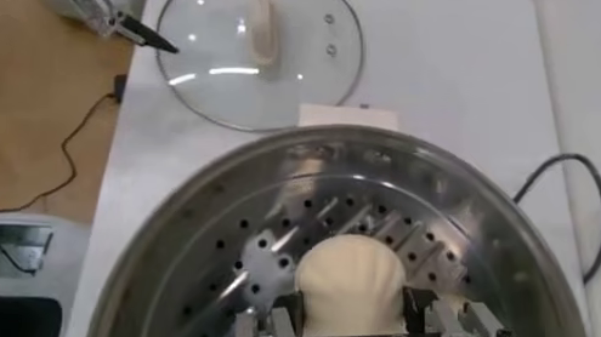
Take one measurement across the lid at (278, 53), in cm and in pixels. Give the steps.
Physical span ~ 27.0 cm
Endpoints: (158, 53), (362, 53)
Span in pixels = 362 - 158 = 204 px
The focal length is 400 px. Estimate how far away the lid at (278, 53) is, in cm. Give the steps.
Distance = focal length * physical span / span in pixels = 400 * 27.0 / 204 = 52.9 cm
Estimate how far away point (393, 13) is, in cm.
58.9
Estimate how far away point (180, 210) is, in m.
0.251
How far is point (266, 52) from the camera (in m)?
0.515
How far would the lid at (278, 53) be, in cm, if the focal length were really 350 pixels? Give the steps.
Distance = focal length * physical span / span in pixels = 350 * 27.0 / 204 = 46.3 cm
